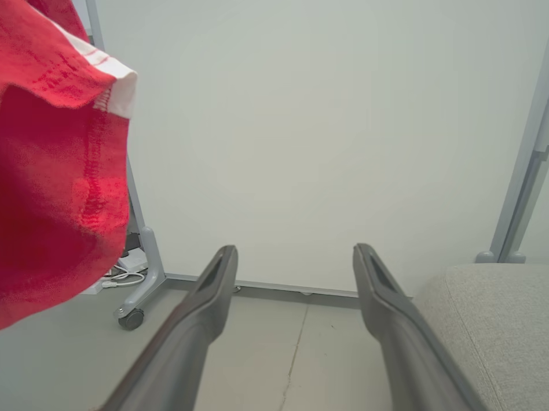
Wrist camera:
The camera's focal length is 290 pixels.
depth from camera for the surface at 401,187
67.6 centimetres
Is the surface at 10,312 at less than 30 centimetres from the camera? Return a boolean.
true
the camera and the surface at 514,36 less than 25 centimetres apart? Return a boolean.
false
